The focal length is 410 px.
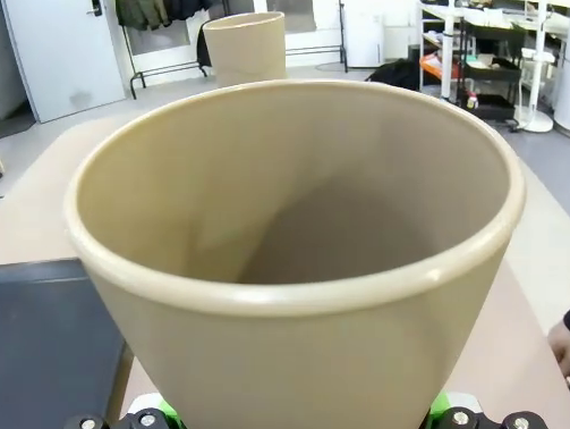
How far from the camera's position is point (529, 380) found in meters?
0.208

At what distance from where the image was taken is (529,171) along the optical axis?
75.79 inches

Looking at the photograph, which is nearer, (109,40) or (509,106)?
(509,106)

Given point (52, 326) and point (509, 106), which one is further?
point (509, 106)

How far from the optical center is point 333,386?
55 mm

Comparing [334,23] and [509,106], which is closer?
[509,106]

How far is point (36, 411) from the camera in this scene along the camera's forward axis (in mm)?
225

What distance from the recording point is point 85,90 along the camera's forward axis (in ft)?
11.629

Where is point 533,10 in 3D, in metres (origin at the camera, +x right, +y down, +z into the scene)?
(1.616, -1.380, 2.142)

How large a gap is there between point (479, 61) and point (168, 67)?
2.835 metres

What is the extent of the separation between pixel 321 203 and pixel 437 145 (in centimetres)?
4.4

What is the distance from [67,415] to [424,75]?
3.229 meters

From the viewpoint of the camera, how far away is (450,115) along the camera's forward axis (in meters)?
0.090

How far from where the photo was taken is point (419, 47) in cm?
289.4

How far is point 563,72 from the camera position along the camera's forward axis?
2145 millimetres

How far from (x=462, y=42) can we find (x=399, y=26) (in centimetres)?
151.5

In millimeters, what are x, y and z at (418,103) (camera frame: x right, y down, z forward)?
(33, -28, 97)
